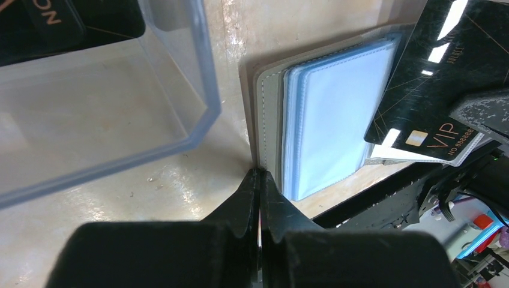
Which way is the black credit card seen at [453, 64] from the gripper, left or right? Right.
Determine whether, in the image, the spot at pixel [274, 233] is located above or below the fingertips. Below.
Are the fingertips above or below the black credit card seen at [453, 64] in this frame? Below.
